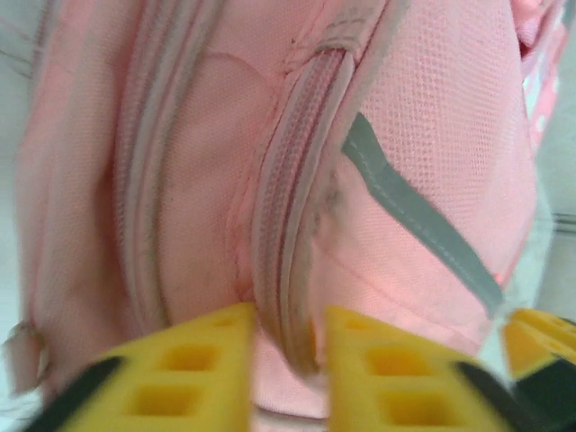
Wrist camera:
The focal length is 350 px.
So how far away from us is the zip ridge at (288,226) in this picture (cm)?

around 8.6 centimetres

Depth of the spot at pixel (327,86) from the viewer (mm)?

around 86 millimetres

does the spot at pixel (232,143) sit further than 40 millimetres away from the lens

yep

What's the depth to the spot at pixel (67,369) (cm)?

around 10.1 centimetres

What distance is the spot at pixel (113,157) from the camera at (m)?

around 0.100 metres

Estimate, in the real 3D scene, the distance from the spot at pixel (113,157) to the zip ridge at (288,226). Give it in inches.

around 2.2 inches

